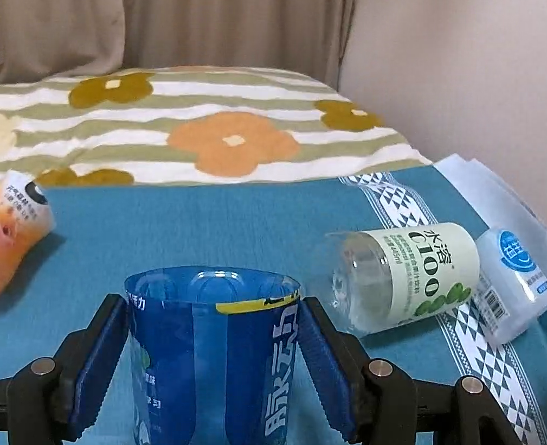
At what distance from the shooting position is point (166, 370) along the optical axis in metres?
0.086

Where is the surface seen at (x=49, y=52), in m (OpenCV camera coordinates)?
(-0.813, -0.650, 0.929)

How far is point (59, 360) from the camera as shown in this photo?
0.216ft

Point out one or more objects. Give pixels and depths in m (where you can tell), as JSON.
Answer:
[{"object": "blue printed label", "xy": [211, 373], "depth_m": 0.087}, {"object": "blue patterned cloth", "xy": [161, 230], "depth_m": 0.244}, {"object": "blue round logo", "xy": [516, 250]}, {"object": "pale green labelled bottle", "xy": [405, 285], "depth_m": 0.169}]

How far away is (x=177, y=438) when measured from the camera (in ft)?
0.285

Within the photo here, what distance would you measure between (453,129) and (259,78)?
62.6 cm

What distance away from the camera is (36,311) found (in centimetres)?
16.7

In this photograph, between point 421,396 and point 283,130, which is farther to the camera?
point 283,130

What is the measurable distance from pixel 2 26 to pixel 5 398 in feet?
4.658

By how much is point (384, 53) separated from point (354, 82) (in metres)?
0.221

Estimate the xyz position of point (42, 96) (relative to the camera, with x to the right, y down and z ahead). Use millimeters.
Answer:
(-678, -384, 773)

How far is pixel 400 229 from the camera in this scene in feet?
0.639

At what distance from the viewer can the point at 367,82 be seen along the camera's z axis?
117.4cm

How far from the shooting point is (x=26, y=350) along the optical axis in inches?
5.76

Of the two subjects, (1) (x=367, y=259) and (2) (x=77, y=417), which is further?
(1) (x=367, y=259)

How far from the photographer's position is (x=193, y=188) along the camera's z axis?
29.0 cm

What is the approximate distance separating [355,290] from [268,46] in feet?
4.324

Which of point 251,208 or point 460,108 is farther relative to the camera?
point 460,108
